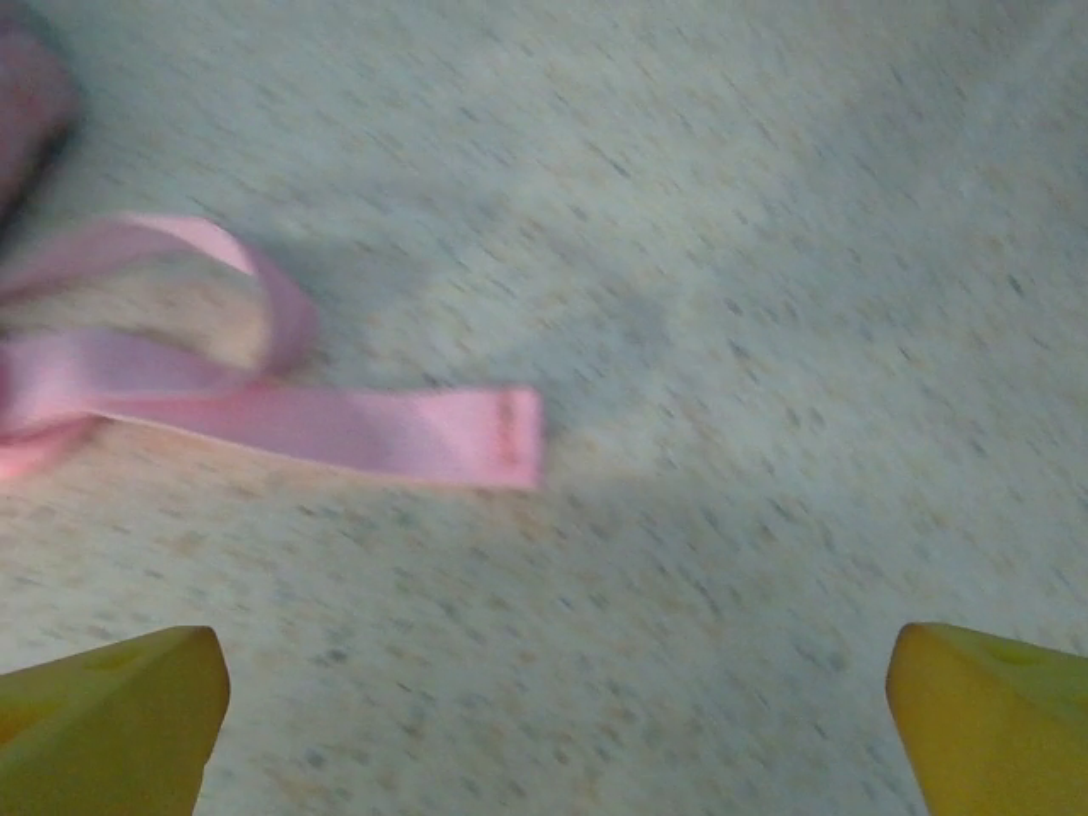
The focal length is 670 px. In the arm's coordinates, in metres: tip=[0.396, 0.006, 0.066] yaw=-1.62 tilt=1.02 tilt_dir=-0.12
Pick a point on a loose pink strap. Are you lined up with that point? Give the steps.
Loose pink strap: at (340, 425)
Where the gripper would land, going straight down: (528, 717)
Gap right in the image ≈ -0.049 m
Gap up in the image ≈ 0.069 m
Image right, in the arm's axes = (cos(yaw), sin(yaw)) = (cos(-1.62), sin(-1.62)) = (-0.049, -0.999)
Image up, in the arm's axes = (-sin(yaw), cos(yaw)) = (0.999, -0.049)
Move = gap right * image right + gap up * image up = -0.049 * (-0.049, -0.999) + 0.069 * (0.999, -0.049) = (0.071, 0.046) m
Goal = tip + move = (0.396, 0.006) + (0.071, 0.046) = (0.467, 0.052) m
Distance to move = sqrt(0.071^2 + 0.046^2) = 0.085 m
Lined up (within 0.02 m)? 0.085 >= 0.02, so no
